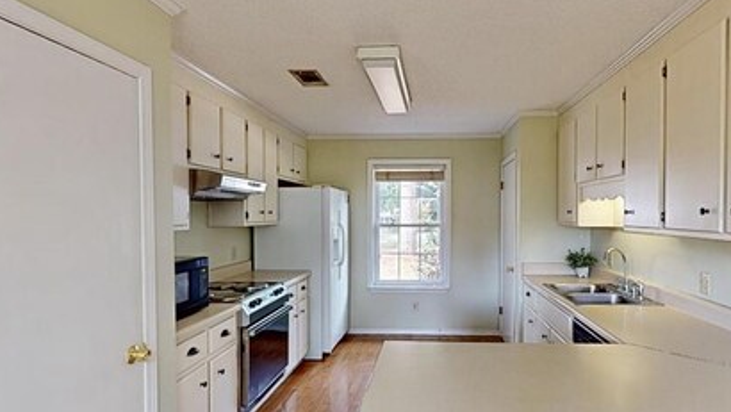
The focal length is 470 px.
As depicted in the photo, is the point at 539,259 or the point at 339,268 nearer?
the point at 539,259

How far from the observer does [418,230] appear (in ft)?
18.3

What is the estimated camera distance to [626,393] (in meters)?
1.36

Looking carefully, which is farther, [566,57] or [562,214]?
[562,214]

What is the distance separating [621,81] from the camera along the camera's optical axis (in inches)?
106

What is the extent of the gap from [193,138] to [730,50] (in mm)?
2764

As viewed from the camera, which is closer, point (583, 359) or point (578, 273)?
point (583, 359)

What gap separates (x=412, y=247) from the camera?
18.3 ft

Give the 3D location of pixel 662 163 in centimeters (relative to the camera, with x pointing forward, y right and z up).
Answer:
(216, 146, 21)

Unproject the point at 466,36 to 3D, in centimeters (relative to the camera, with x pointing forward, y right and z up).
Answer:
(243, 53, 87)

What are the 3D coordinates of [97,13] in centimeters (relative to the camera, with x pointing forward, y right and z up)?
(181, -93, 67)

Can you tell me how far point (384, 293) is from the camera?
220 inches

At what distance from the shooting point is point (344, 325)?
542 centimetres

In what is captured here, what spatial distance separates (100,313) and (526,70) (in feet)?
8.58

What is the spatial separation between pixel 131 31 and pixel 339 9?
0.84 meters

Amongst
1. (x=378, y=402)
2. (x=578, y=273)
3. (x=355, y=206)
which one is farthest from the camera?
(x=355, y=206)

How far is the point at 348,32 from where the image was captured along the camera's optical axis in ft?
8.01

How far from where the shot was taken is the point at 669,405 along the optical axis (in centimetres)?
126

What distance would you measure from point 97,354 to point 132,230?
1.52 ft

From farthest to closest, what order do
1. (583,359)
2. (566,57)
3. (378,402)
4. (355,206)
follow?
(355,206), (566,57), (583,359), (378,402)

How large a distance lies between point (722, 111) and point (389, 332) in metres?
4.45

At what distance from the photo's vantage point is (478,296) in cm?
538

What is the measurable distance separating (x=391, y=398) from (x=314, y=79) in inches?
94.6
